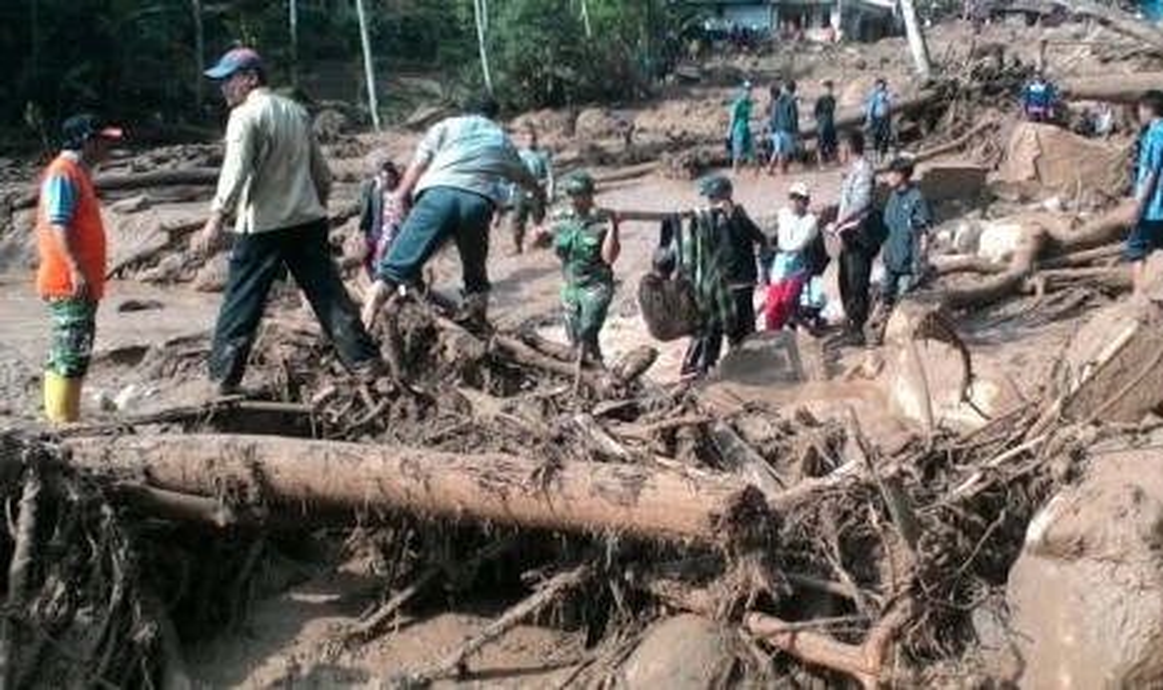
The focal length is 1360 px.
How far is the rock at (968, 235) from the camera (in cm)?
1335.2
